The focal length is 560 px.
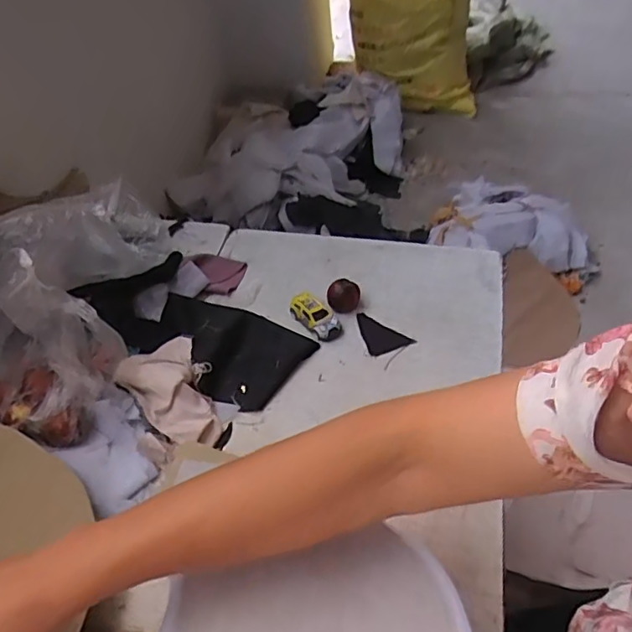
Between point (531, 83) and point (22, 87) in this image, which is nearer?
point (22, 87)

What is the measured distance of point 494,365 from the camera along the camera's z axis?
1.818 ft

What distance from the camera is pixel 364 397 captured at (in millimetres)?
538

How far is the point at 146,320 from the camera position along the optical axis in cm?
61.6

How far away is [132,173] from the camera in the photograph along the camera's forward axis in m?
1.55

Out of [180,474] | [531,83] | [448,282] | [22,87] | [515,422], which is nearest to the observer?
[515,422]

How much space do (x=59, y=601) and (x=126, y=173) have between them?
55.86 inches

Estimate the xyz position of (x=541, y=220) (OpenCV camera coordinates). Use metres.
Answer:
(0.460, -0.195, 1.145)

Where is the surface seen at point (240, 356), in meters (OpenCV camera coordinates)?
(-0.076, 0.041, 0.568)

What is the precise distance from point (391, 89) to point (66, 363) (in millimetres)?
1303

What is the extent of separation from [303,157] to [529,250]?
53.2 cm

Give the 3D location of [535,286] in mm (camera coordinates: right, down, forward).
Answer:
(448, -61, 1150)

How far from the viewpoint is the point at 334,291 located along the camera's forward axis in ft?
1.98

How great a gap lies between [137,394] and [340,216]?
2.641 ft

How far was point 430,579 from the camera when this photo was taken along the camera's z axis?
1.138 ft

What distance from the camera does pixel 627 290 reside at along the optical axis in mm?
1188

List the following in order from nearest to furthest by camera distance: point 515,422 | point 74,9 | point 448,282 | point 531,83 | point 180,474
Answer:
point 515,422, point 180,474, point 448,282, point 74,9, point 531,83

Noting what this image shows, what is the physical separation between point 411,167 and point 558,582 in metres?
1.10

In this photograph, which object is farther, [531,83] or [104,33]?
[531,83]

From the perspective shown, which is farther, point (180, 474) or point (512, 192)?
point (512, 192)

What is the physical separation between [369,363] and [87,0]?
1109mm

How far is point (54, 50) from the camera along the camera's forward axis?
1.33 m

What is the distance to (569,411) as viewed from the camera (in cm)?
25.2
